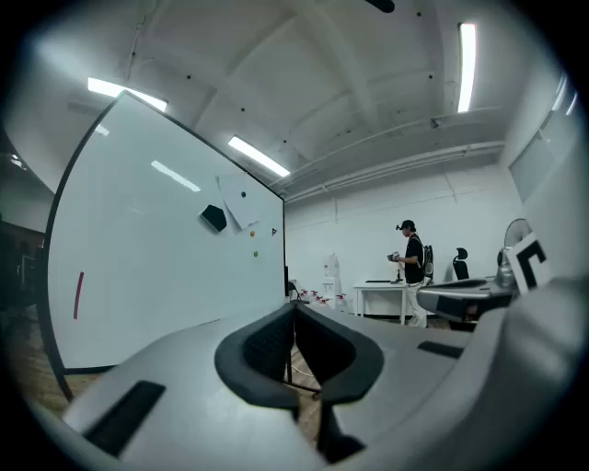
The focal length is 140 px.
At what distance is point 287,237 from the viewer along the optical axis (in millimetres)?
4129

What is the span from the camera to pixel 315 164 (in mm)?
3165

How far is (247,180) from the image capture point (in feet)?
2.62

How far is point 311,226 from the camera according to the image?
11.949 feet

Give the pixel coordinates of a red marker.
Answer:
(77, 293)

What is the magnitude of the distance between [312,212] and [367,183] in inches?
61.46

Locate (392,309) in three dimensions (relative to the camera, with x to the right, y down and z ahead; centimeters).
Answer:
(190.5, 143.8, 218.5)

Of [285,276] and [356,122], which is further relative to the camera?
[356,122]

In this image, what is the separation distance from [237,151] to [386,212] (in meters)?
3.56

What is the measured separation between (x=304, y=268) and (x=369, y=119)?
12.201 feet

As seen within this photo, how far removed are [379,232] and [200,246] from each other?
2986mm

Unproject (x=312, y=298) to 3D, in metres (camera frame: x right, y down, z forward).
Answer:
(0.386, 1.329, 2.774)

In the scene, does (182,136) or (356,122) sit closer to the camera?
(182,136)

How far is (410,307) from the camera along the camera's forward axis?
201.5cm

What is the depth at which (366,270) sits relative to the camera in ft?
8.60

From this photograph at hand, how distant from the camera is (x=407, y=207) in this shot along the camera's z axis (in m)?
2.32

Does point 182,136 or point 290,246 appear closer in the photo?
point 182,136

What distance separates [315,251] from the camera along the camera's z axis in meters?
3.46
